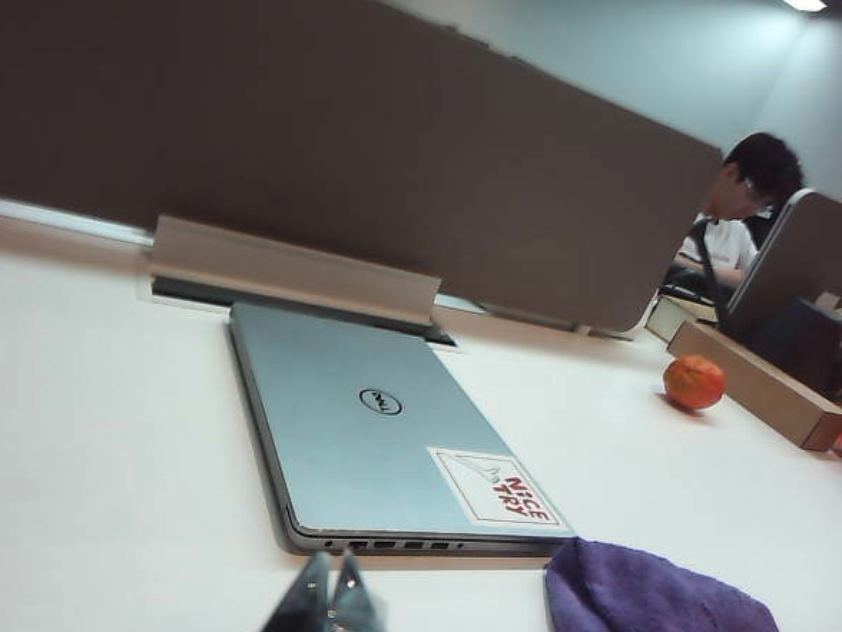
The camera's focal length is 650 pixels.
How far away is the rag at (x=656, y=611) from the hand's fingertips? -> 39.9 centimetres.
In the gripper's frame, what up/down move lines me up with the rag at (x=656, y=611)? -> 28.8 centimetres down.
